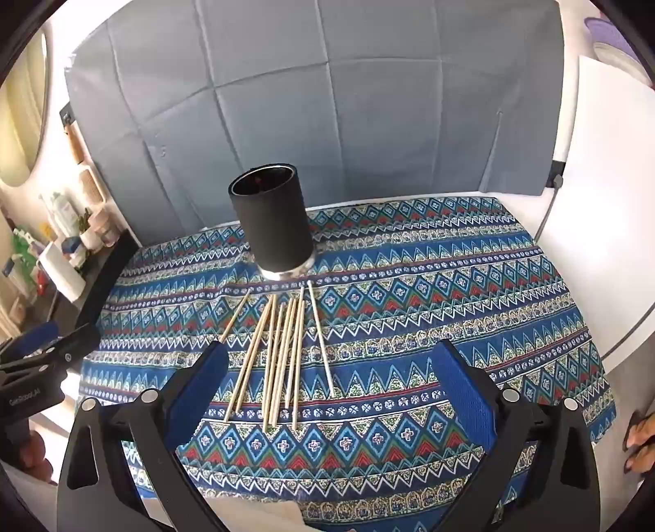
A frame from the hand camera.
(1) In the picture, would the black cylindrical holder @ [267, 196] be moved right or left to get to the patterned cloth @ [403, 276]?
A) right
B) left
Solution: A) right
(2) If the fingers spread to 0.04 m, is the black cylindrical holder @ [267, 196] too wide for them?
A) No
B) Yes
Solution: B) Yes
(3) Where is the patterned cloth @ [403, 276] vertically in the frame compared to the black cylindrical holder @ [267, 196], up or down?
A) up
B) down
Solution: B) down
